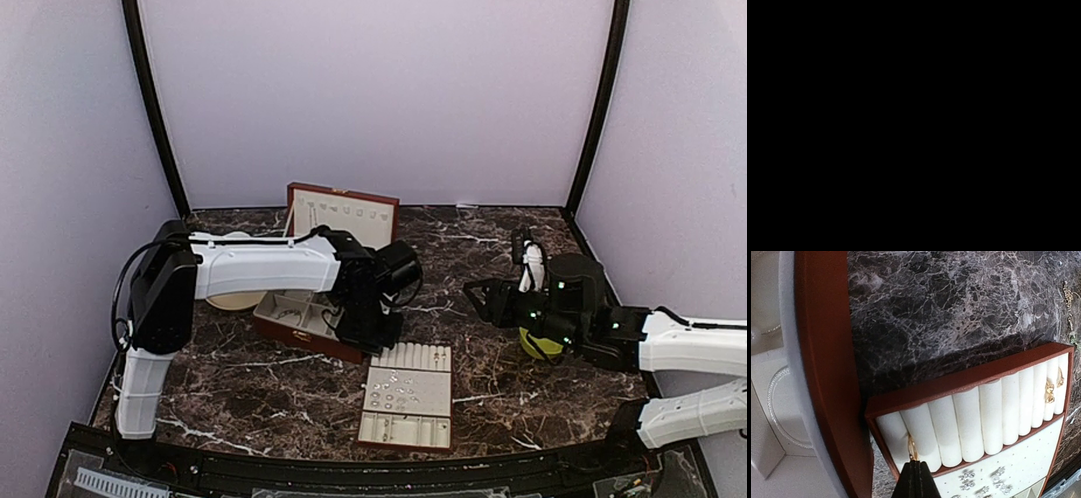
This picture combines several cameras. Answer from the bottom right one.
Comparing pixel 977,272 and pixel 854,483, the smaller distance from the camera belongs to pixel 854,483.
The depth of the open box seen at 823,354 is 2.1 inches.
The estimated depth of pixel 1051,367 from the camera is 3.9 inches.
